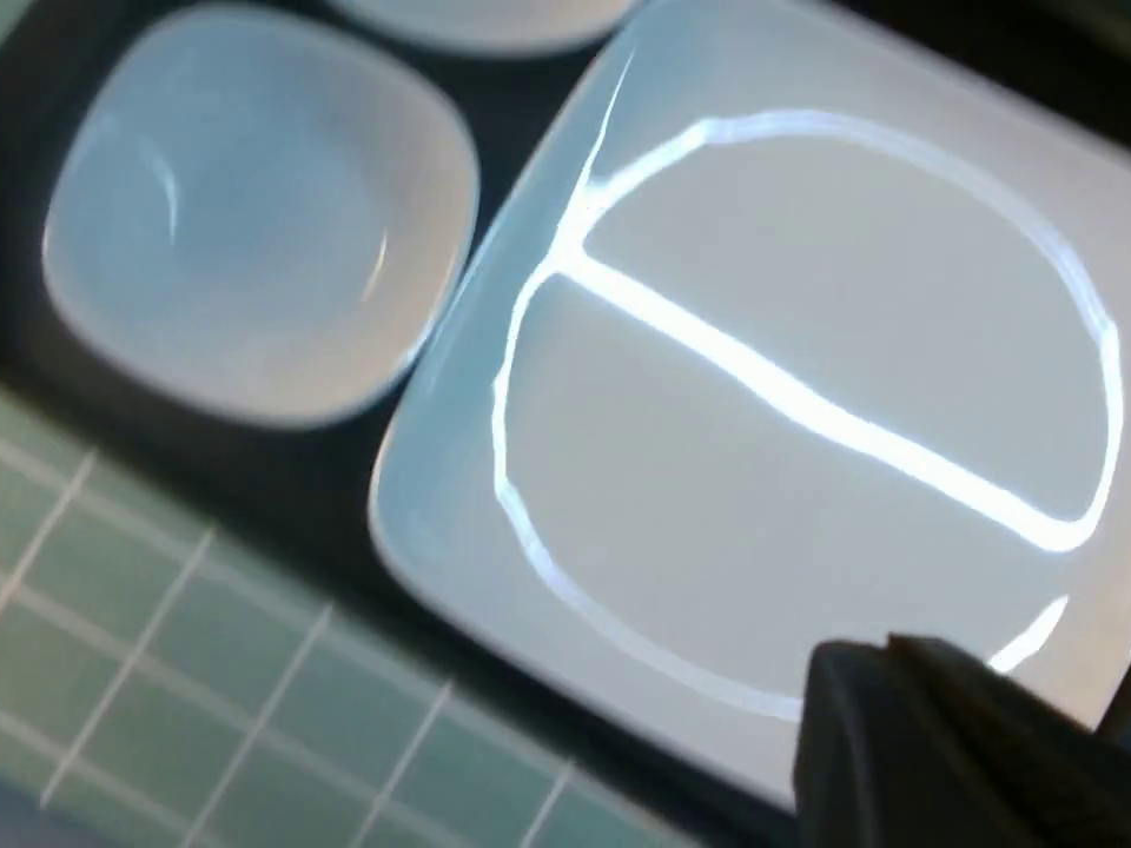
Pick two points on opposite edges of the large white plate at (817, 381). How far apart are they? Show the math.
Real span ≈ 24.2 cm
Edge pixels: (659, 742), (991, 86)
Apparent span = √((991 − 659)² + (742 − 86)²) = 735 px
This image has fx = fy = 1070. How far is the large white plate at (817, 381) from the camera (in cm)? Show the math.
Depth = focal length × real span / apparent span = 1070 × 24.2 / 735 = 35.2 cm
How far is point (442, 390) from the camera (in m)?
0.342
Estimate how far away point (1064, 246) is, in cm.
35.4
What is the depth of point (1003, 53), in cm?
36.0
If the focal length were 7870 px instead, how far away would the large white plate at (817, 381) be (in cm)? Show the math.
Depth = focal length × real span / apparent span = 7870 × 24.2 / 735 = 259.1 cm
